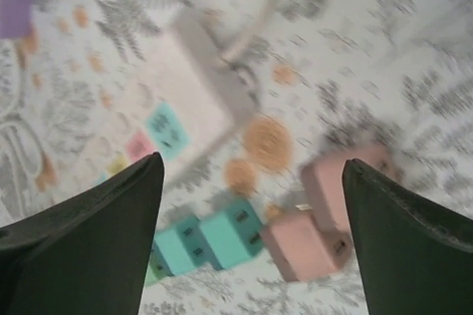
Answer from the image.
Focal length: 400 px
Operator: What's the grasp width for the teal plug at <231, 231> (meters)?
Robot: 0.046 meters.
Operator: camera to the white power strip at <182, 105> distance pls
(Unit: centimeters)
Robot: 26.1 centimeters.
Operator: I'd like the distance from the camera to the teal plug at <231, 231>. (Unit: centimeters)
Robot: 27.4 centimeters.
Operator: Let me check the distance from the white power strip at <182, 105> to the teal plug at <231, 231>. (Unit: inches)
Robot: 3.7 inches.
